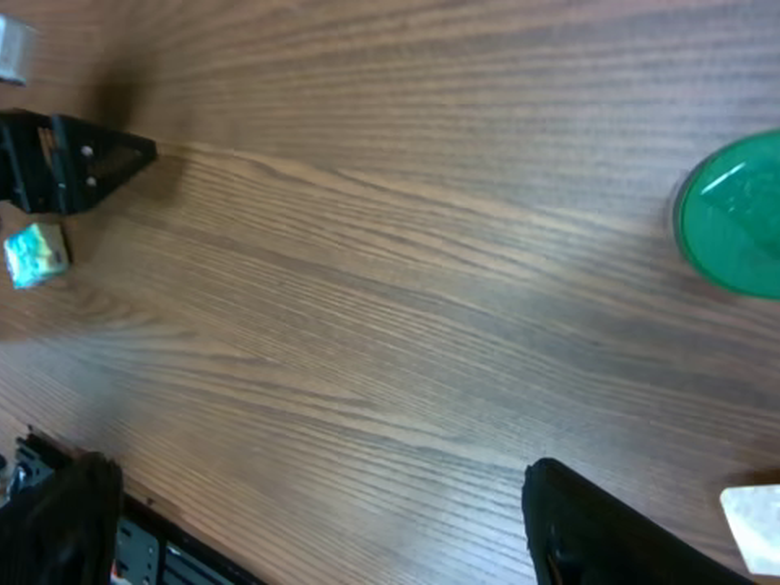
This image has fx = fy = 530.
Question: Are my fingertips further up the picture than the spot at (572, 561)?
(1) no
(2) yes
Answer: (2)

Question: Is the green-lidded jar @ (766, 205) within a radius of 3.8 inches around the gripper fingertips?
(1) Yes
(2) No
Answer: (2)

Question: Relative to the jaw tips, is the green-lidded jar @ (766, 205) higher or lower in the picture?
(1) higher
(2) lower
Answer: (1)

